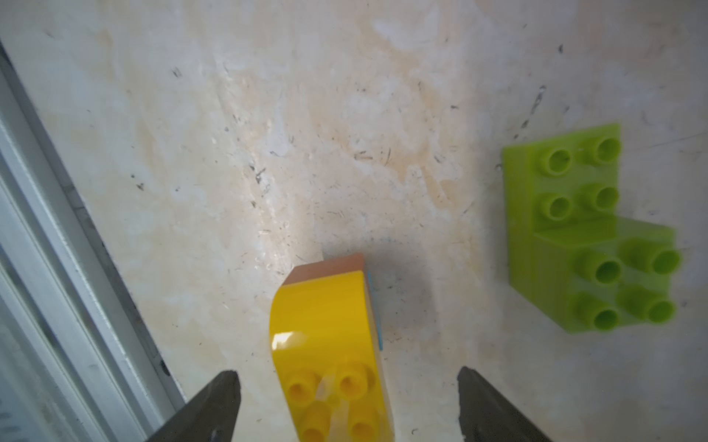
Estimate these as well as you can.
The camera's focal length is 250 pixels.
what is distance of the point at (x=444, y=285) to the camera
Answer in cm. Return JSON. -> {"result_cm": 12.6}
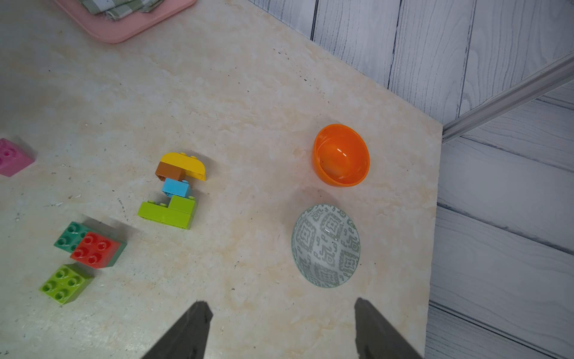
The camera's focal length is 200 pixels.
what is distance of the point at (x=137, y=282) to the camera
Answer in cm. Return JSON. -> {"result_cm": 27.6}
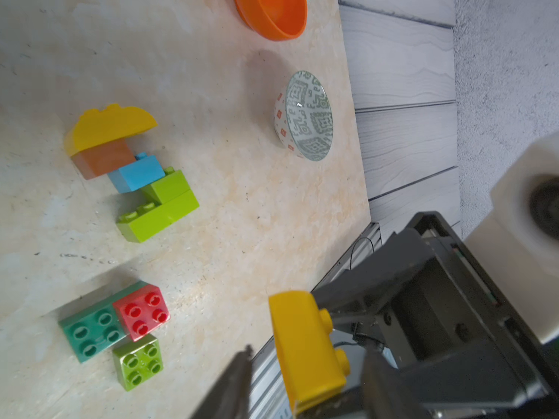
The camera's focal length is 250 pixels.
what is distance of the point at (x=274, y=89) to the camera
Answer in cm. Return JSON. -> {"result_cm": 38.2}
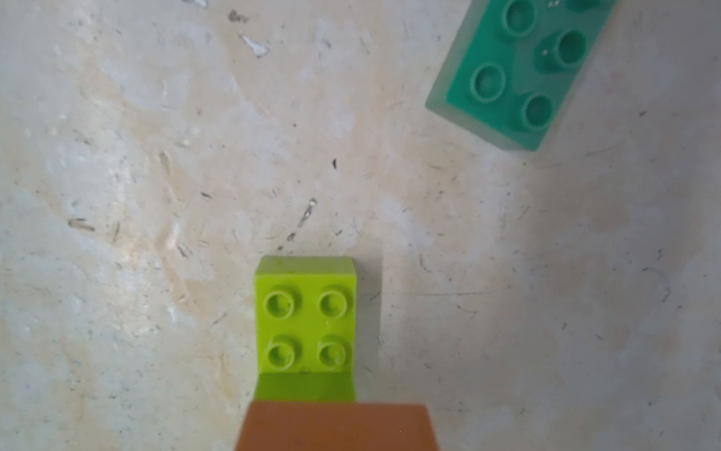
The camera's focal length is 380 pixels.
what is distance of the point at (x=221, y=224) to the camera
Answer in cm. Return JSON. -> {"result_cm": 12.8}
